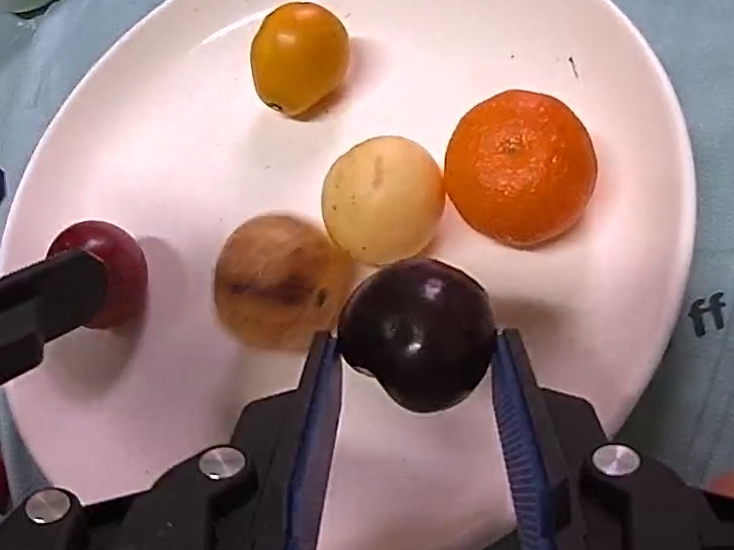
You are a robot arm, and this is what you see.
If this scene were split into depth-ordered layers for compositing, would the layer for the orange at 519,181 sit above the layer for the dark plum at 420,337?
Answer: no
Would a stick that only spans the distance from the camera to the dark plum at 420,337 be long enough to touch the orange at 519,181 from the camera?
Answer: no
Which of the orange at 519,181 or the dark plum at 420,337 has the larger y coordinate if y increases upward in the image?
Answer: the orange
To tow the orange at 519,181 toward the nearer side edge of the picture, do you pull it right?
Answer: yes
